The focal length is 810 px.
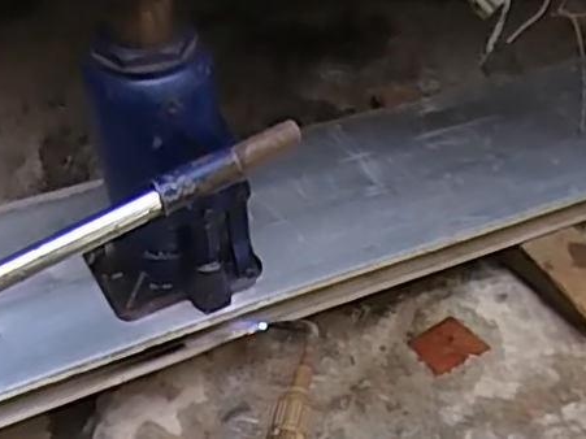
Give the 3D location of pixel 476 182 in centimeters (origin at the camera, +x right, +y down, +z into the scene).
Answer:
(17.4, -3.5, 76.6)

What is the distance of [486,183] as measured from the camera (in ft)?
2.51

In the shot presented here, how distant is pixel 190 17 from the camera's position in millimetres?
1191

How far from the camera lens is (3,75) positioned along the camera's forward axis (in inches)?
48.65

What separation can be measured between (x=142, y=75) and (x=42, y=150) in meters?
0.54

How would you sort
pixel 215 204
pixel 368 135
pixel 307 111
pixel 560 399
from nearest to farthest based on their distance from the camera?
pixel 215 204 < pixel 560 399 < pixel 368 135 < pixel 307 111

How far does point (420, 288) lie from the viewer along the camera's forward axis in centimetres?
77.7

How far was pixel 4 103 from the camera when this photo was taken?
1.17 metres

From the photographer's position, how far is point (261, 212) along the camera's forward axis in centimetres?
72.4

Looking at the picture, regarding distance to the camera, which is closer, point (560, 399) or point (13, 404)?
point (13, 404)

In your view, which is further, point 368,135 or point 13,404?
point 368,135

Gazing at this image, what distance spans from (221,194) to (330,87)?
1.801 ft

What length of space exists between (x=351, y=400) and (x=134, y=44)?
1.124 feet

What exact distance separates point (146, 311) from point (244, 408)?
0.401 feet

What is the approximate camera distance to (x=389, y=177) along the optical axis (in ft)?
2.54

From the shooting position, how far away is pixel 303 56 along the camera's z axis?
115.4cm

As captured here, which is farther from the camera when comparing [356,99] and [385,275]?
[356,99]

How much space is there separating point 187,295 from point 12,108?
0.65m

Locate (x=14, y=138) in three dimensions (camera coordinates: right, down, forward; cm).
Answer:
(-37.2, -10.9, 110.0)

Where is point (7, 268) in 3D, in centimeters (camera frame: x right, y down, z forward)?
(-18.5, 3.1, 53.1)

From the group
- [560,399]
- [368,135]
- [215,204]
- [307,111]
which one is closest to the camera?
[215,204]

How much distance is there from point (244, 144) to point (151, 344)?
0.17 meters

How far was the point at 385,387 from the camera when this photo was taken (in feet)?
2.28
